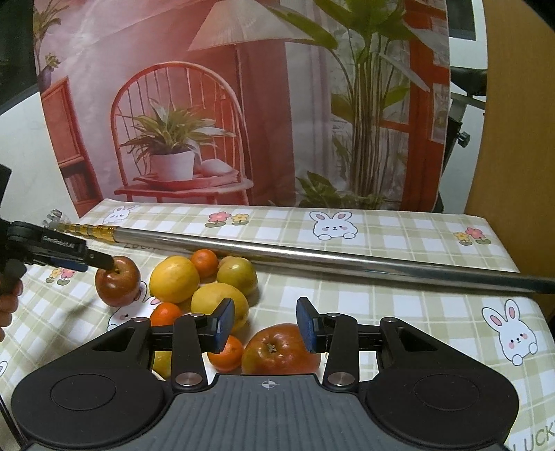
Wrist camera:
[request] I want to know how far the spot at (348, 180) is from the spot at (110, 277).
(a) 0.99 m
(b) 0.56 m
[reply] (b) 0.56 m
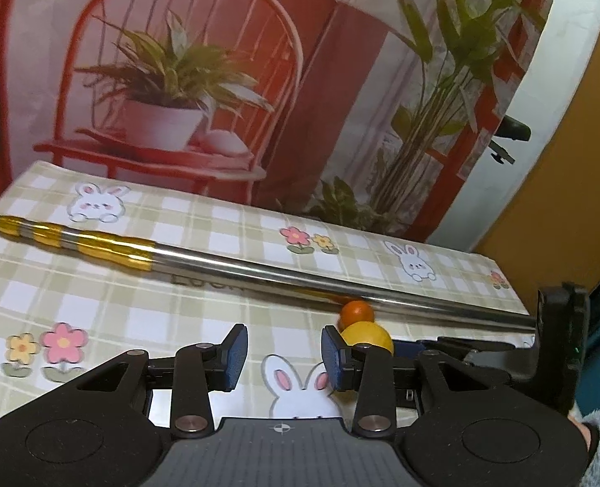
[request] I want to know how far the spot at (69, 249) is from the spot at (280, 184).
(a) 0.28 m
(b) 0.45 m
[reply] (b) 0.45 m
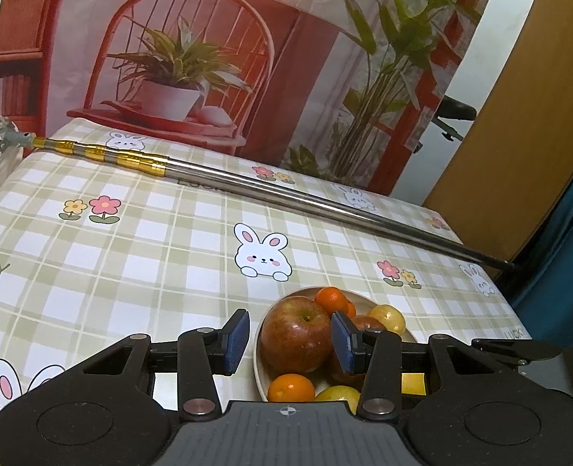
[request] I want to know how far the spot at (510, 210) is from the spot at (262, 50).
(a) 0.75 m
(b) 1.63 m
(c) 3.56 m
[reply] (a) 0.75 m
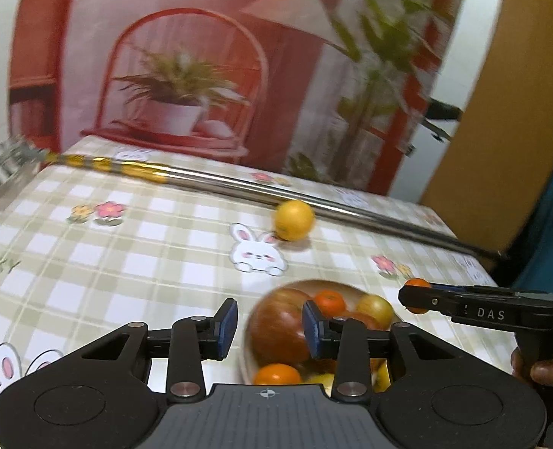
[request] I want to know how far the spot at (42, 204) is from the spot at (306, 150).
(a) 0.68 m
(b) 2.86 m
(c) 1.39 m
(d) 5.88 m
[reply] (a) 0.68 m
